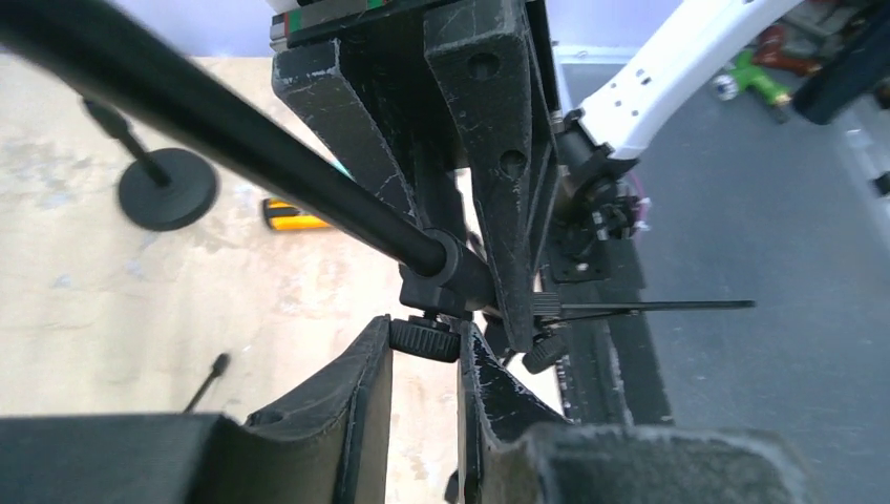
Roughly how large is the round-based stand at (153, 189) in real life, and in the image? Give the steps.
Actual size ≈ 10.9 cm
Endpoints: (118, 189), (217, 189)
Size in the image = 217 - 118 = 99 px
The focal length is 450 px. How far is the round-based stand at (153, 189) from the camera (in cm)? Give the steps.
Depth = focal length × actual size / size in the image = 450 × 10.9 / 99 = 49.5 cm
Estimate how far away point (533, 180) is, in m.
0.16
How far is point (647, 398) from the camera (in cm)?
47.8
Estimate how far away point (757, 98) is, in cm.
68.7
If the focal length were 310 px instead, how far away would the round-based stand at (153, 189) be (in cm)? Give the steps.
Depth = focal length × actual size / size in the image = 310 × 10.9 / 99 = 34.1 cm
